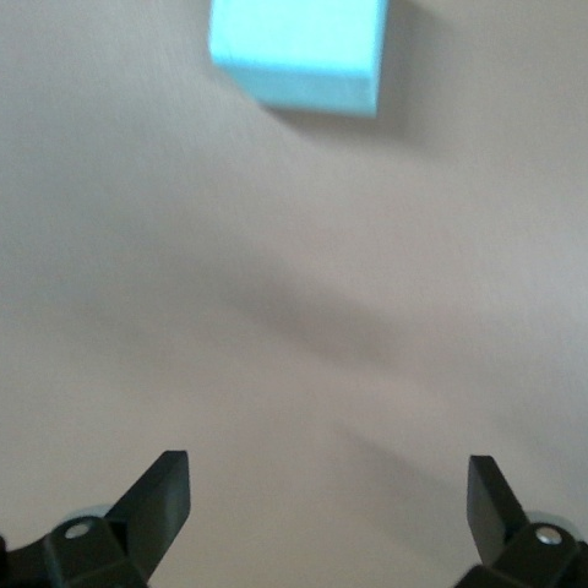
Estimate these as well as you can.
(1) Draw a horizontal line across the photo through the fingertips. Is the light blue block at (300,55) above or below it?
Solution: above
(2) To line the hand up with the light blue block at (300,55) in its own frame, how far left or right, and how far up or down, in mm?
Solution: 10 mm left, 147 mm up
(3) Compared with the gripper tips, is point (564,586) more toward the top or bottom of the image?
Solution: bottom
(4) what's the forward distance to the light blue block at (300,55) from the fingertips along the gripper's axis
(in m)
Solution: 0.015 m
